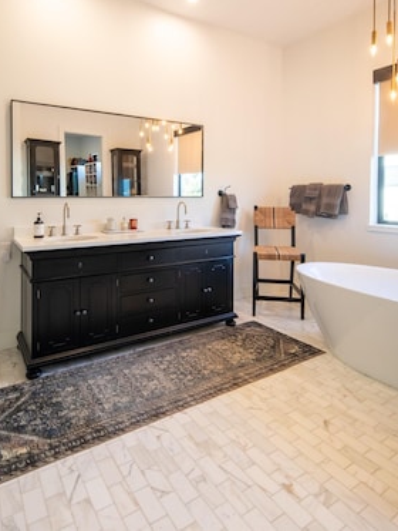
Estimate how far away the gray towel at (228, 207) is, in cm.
366.4
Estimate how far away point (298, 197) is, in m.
3.742
